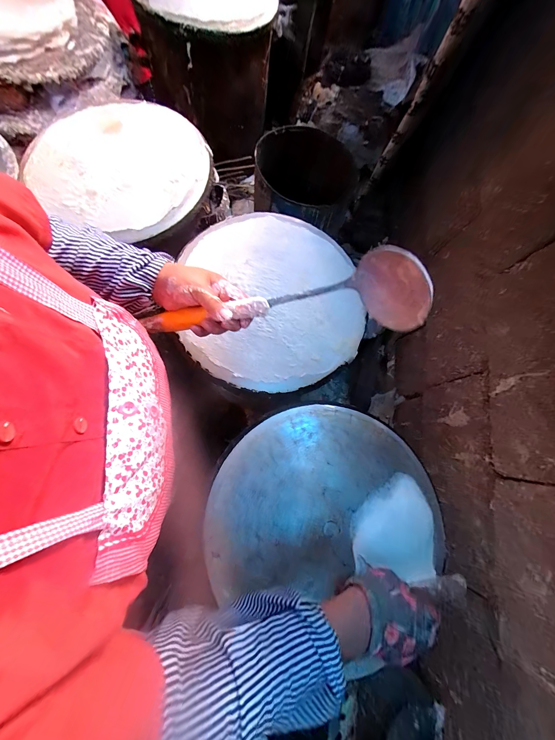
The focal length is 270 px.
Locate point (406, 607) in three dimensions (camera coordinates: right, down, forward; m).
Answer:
(0.145, 0.268, 0.307)

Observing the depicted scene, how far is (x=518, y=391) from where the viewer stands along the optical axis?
1.531 ft

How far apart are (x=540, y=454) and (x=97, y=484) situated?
1.884ft

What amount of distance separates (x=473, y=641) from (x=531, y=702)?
0.089 metres

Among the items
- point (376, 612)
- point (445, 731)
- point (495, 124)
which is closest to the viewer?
point (376, 612)

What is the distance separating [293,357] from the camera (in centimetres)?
48.2

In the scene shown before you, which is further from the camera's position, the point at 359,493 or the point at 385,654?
the point at 359,493

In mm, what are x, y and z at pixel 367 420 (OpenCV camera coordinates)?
(158, 89, 478)

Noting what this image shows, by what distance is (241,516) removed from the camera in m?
0.411

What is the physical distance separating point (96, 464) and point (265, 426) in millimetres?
277

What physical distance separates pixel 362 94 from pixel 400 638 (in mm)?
1322

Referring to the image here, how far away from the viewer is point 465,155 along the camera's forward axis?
2.446ft

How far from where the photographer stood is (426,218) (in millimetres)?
988

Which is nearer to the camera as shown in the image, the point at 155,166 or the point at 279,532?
the point at 279,532

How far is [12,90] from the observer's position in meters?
0.658

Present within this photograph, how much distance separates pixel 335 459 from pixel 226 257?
16.48 inches

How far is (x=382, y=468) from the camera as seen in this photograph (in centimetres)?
45.0

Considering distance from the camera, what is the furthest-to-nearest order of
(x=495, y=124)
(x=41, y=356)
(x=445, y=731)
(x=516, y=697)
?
1. (x=495, y=124)
2. (x=445, y=731)
3. (x=516, y=697)
4. (x=41, y=356)

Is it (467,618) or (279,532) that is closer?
(279,532)

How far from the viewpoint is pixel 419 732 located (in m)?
0.447

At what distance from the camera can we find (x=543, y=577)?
38.0cm

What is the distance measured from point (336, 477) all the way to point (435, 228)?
3.345 ft

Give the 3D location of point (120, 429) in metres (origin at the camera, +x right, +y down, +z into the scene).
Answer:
(-0.134, 0.051, 0.225)
